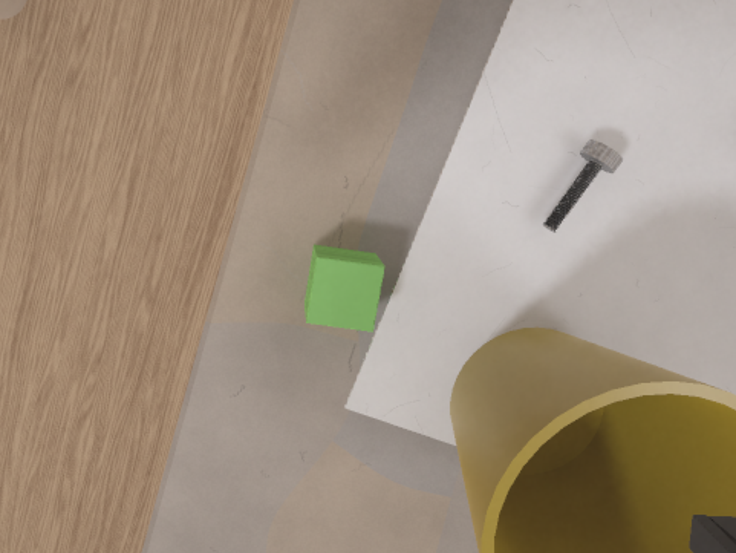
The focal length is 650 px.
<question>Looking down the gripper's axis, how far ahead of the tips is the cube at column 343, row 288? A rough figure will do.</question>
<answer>About 4 inches along the axis.</answer>
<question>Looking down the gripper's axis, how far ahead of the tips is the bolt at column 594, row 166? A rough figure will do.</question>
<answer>About 5 inches along the axis.</answer>
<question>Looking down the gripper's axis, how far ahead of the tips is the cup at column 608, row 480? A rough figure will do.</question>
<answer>About 4 inches along the axis.</answer>
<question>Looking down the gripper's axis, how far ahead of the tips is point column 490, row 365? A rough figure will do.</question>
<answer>About 4 inches along the axis.</answer>
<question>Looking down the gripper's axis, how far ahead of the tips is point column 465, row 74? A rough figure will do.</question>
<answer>About 5 inches along the axis.</answer>
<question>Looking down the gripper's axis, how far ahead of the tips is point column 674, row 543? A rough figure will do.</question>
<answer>About 3 inches along the axis.</answer>
